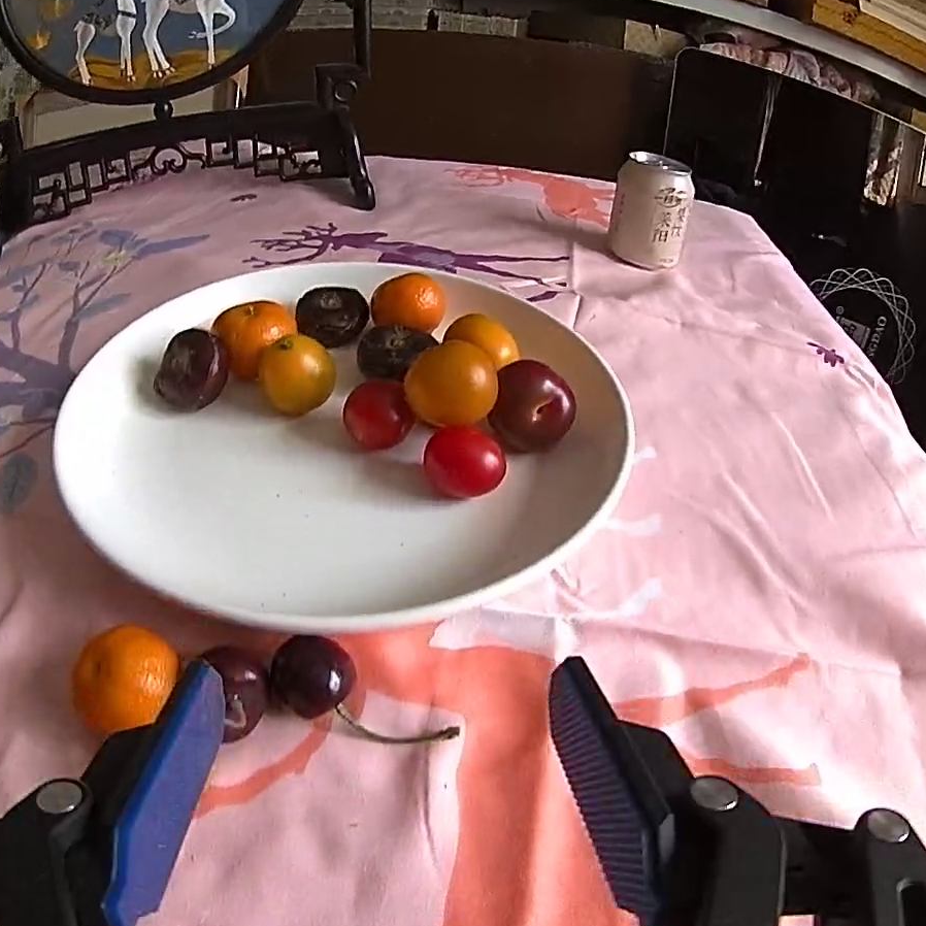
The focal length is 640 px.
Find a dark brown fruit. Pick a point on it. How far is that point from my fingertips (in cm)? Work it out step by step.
Where the fingertips would meet: at (395, 684), depth ≈ 12.9 cm
Dark brown fruit: at (190, 377), depth ≈ 28.5 cm
Ahead = object depth - fingertip depth = 28.5 - 12.9 = 15.6 cm
Right of the fingertips ≈ -9.5 cm
Down from the fingertips ≈ -9.9 cm
Distance = √(ahead² + right² + down²) = √(15.6² + (-9.5)² + (-9.9)²) = 20.8 cm
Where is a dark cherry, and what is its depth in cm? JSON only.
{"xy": [333, 318], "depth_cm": 33.3}
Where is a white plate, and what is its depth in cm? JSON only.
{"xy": [258, 518], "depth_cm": 25.2}
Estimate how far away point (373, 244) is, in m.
0.461
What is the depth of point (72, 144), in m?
0.486
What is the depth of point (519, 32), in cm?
100.0
